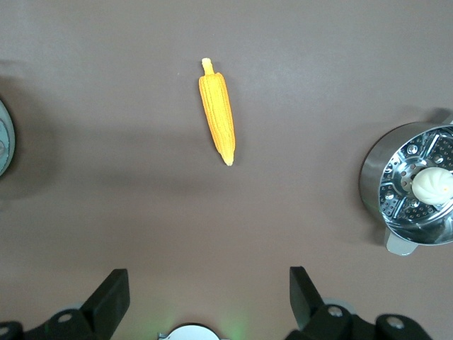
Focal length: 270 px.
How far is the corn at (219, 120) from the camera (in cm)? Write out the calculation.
Physical size ≈ 21.1 cm
Edges: (206, 58), (230, 165)
Size in the image = √((230 − 206)² + (165 − 58)²) = 110 px
Depth = focal length × physical size ÷ size in the image = 270 × 21.1 ÷ 110 = 51.8 cm
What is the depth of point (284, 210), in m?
0.608
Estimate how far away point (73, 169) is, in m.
0.593
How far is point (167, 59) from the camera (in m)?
0.532
